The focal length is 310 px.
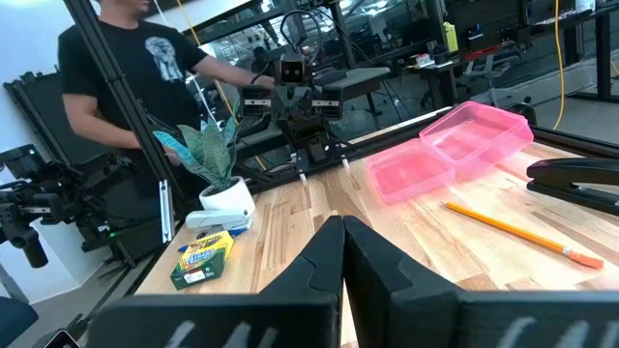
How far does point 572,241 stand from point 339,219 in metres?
0.337

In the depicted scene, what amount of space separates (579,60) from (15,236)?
185.69 inches

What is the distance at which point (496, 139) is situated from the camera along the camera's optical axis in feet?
1.580

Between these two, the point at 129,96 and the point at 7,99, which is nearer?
the point at 129,96

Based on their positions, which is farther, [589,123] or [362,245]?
[589,123]

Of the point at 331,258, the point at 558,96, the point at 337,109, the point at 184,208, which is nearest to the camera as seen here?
the point at 331,258

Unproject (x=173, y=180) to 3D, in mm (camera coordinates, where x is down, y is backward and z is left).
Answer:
(14, -739, 336)

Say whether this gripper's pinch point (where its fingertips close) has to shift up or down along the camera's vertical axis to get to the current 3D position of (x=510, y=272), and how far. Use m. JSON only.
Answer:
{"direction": "down", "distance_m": 0.078}

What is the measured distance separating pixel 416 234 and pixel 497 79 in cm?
384.8

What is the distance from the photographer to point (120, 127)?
0.843 metres

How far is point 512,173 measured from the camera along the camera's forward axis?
1.564 feet

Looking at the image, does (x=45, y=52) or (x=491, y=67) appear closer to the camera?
(x=45, y=52)

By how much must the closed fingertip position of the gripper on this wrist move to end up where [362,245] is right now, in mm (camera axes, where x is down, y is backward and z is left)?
(0, 28, -2)

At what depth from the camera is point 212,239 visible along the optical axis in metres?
0.549

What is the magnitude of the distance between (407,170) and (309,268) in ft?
1.886

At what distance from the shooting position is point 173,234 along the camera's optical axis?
0.706 meters

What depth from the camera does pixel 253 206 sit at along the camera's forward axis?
2.254 ft

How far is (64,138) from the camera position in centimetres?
257.6

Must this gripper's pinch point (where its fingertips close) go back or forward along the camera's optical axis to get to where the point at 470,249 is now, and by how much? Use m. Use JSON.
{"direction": "forward", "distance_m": 0.244}

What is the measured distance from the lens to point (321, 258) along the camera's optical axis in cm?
7.3

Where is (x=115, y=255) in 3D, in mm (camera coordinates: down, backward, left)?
(732, -2788, 1794)

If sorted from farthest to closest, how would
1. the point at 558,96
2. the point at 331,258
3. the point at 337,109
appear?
1. the point at 558,96
2. the point at 337,109
3. the point at 331,258

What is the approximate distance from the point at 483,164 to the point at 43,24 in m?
3.703

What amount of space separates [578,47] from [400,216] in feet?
14.031

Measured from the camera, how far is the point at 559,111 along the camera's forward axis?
2783mm

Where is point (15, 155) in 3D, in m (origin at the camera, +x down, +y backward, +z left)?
(-0.042, -0.688, 0.664)

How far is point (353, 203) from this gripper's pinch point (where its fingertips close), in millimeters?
456
